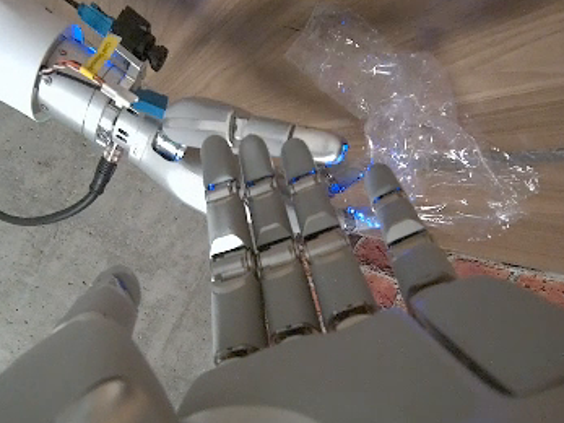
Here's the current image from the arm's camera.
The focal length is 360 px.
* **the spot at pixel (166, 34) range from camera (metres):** 0.422
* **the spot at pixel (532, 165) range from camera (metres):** 0.338
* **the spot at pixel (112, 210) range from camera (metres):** 0.797
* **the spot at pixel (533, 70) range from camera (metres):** 0.255
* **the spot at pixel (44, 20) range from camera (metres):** 0.244
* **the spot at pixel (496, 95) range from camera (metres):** 0.285
